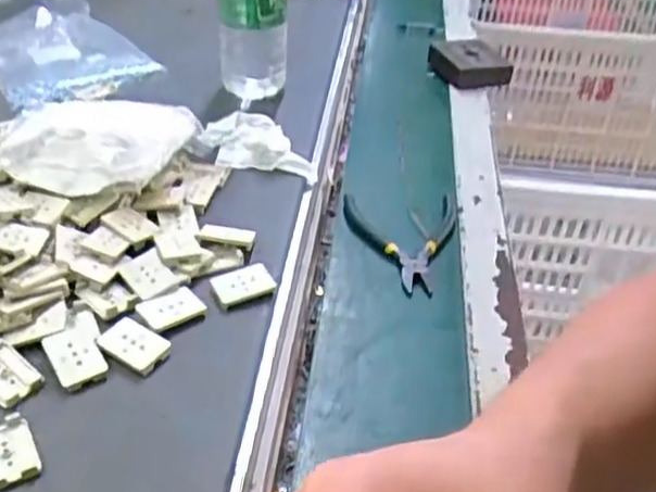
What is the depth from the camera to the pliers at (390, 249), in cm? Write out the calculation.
Opposite edges: (343, 213), (457, 213)
Real size across the view: about 9.0 cm
Size in the image = 457 - 343 = 114 px
Focal length: about 730 px
Distance from the camera = focal length * real size / size in the image = 730 * 9.0 / 114 = 57.6 cm
